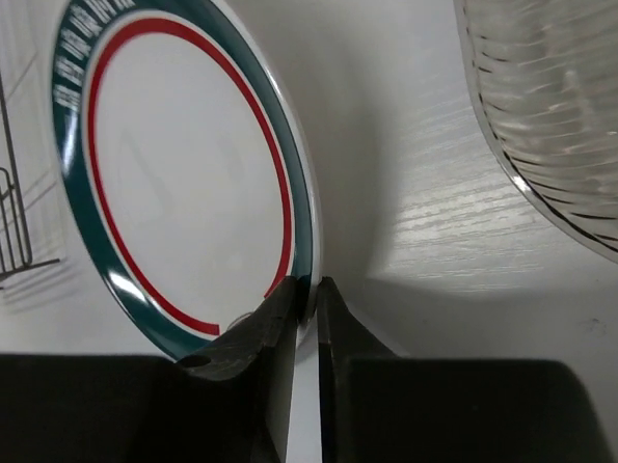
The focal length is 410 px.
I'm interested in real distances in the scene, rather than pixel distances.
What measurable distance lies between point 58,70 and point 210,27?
0.335 ft

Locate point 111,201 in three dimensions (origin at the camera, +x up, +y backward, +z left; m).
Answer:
(0.016, -0.230, 0.110)

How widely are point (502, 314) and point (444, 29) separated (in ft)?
0.281

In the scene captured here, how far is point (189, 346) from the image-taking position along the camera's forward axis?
0.204 metres

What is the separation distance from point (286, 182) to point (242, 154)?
29 millimetres

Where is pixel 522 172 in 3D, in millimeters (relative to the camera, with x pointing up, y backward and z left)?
(14, -99, -53)

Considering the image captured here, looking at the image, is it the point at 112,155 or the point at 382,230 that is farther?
the point at 112,155

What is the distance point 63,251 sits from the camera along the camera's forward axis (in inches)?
12.97

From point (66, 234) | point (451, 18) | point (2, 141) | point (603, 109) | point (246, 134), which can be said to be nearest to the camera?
point (603, 109)

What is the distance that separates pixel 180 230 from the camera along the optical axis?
0.205 meters

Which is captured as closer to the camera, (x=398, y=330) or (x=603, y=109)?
(x=603, y=109)

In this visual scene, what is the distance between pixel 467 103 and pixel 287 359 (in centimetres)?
8.8

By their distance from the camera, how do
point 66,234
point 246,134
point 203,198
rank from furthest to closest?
1. point 66,234
2. point 203,198
3. point 246,134

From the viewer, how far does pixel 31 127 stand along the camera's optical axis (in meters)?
0.360

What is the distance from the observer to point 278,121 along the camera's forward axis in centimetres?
14.4

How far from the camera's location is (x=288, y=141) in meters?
0.142

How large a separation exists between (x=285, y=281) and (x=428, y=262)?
4.7 centimetres

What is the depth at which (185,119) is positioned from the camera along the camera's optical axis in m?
0.184

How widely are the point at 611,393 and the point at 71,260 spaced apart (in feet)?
1.126

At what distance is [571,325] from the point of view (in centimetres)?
10.3

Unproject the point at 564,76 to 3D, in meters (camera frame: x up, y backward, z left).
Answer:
(0.039, -0.100, -0.064)

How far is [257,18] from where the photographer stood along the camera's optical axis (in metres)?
0.171

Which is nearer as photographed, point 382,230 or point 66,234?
point 382,230
